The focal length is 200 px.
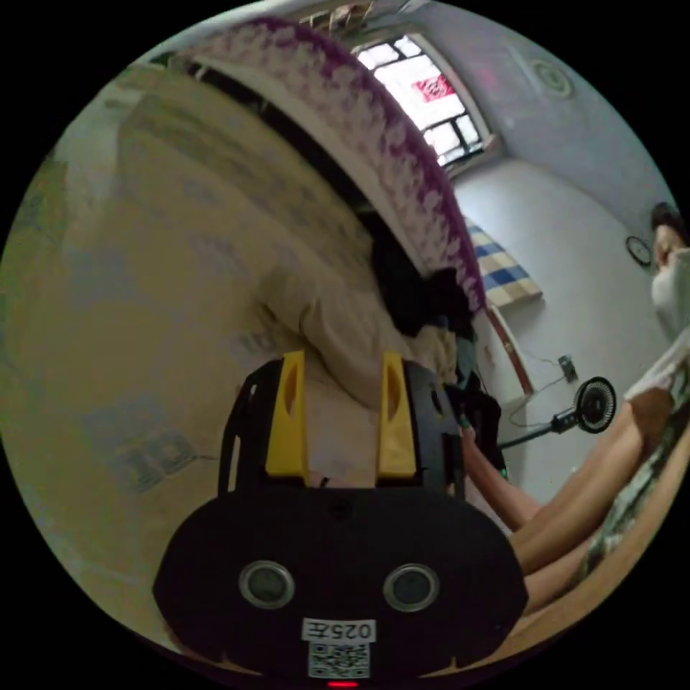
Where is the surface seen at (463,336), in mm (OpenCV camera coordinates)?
(577, -82, 925)

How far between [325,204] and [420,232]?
1.446ft

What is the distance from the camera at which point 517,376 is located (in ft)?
2.797

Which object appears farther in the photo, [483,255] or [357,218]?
[483,255]

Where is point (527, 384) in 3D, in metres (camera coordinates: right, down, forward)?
(0.940, 0.171, 0.806)

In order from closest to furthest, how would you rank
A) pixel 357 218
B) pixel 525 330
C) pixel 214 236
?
1. pixel 214 236
2. pixel 357 218
3. pixel 525 330

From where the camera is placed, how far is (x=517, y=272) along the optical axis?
4.315ft

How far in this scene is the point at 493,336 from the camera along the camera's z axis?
1.004 metres

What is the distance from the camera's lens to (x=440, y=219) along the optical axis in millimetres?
744

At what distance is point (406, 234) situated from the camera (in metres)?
0.796

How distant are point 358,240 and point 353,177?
0.929 feet

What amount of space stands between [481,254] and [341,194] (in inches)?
60.35

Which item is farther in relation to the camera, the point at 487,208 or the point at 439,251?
the point at 487,208

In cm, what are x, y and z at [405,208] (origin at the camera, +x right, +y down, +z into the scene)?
(23.4, -59.0, 69.2)

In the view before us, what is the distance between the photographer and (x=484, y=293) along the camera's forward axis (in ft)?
4.009

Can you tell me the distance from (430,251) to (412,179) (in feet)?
1.221

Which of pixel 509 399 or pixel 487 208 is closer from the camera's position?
pixel 509 399

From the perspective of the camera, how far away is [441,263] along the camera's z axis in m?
0.950

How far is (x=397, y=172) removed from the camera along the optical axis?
0.564 m

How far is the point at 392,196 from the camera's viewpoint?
64.6cm

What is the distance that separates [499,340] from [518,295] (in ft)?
2.174

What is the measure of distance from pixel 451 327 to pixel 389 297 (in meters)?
0.337

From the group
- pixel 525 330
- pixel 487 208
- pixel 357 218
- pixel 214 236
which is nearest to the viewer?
pixel 214 236
